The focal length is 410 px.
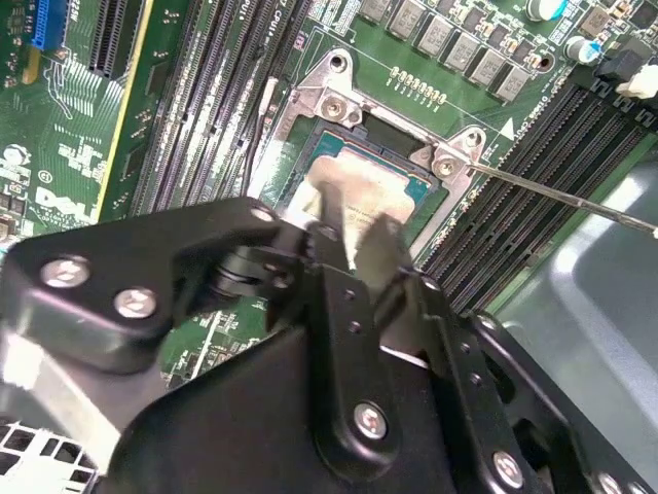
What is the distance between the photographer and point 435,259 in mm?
180

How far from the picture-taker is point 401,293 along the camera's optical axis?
117 mm

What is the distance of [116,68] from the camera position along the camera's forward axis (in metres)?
0.132

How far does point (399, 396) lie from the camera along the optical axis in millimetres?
79

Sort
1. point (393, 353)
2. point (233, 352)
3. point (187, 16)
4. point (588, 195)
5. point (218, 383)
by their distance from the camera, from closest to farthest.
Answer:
point (218, 383) → point (393, 353) → point (187, 16) → point (588, 195) → point (233, 352)

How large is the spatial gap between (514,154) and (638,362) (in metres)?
0.083

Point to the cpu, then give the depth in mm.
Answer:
[361, 175], 151 mm

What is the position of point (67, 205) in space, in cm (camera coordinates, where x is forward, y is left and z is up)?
(16.7, 10.8, 1.6)

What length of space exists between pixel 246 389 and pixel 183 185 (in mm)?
114

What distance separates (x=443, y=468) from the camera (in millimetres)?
69

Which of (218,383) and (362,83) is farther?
(362,83)

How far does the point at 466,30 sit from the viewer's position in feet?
0.435

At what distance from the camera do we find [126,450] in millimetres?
51

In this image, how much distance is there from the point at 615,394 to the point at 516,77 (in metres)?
0.111

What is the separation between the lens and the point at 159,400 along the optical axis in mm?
59

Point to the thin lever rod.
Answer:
(565, 195)

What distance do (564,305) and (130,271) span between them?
16.5 centimetres

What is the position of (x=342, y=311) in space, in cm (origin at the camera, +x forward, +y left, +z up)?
(8.3, -0.3, -1.4)

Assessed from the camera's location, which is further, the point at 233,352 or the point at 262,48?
the point at 233,352
